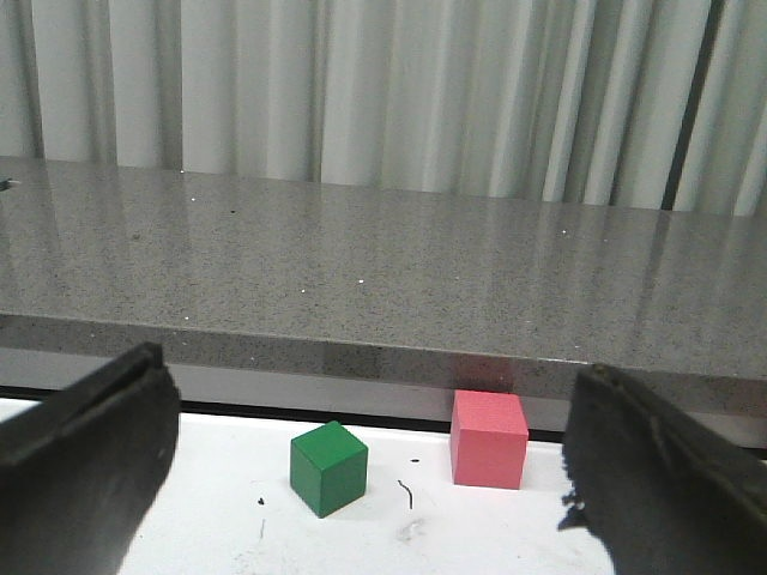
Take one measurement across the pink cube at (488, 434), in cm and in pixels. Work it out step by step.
True size: about 8.2 cm
Edges: (485, 485), (492, 393)
Size in the image = sqrt((492 - 485)^2 + (485 - 393)^2) = 92 px
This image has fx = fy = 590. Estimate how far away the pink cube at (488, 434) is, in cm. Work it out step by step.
Depth = focal length * true size / size in the image = 590 * 8.2 / 92 = 52.6 cm
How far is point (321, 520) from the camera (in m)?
0.482
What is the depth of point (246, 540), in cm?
45.8
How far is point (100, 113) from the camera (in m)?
1.199
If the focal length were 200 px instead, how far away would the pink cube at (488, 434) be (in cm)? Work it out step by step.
Depth = focal length * true size / size in the image = 200 * 8.2 / 92 = 17.8 cm
